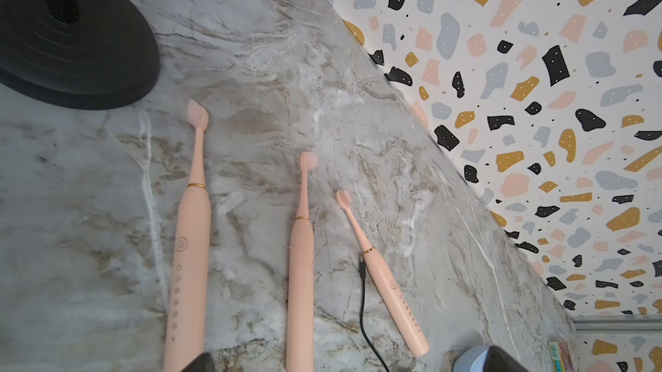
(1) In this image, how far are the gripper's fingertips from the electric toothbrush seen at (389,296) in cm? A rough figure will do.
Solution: About 23 cm
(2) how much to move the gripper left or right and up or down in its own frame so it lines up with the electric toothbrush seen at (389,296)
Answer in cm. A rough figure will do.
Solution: Right by 5 cm; down by 14 cm
